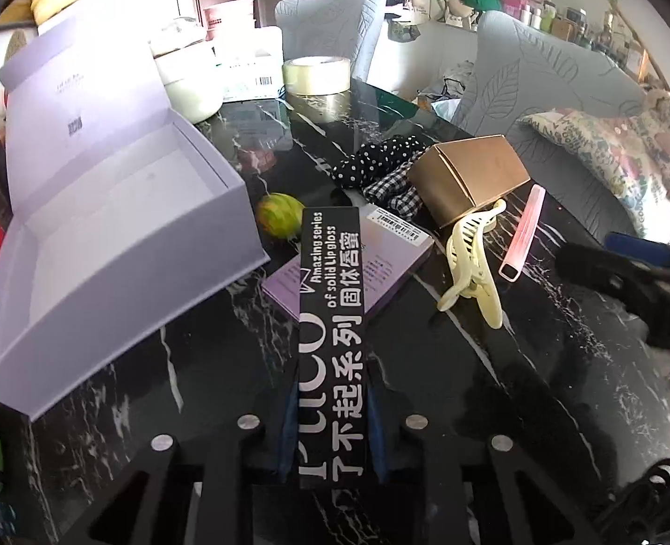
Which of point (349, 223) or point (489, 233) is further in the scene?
point (489, 233)

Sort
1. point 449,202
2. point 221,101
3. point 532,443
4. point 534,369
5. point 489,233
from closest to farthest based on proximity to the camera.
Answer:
point 532,443, point 534,369, point 449,202, point 489,233, point 221,101

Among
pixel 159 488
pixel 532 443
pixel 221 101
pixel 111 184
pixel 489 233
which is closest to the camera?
pixel 159 488

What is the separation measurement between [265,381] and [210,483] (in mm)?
78

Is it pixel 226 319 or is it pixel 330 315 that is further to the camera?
pixel 226 319

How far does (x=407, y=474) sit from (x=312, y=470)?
1.59 inches

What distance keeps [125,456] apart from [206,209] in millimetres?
136

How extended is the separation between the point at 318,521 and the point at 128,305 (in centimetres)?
13.9

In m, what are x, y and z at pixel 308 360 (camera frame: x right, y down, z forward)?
(-0.010, 0.032, 0.101)

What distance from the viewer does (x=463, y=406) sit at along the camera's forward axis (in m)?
0.118

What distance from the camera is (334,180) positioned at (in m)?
0.206

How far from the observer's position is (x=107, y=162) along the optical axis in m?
0.219

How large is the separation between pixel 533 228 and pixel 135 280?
10.13 inches

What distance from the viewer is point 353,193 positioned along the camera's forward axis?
212 mm

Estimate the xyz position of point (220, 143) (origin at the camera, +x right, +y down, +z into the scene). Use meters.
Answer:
(-0.126, -0.146, 0.279)

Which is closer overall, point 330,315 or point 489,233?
point 330,315

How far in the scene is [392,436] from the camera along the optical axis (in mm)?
72

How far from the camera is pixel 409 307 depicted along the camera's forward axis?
0.152 m

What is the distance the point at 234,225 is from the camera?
0.140m

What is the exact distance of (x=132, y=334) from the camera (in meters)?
0.133

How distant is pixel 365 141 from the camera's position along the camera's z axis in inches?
10.51

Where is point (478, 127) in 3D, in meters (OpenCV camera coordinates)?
(0.252, -0.260, 0.413)

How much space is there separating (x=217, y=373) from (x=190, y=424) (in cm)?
3.1
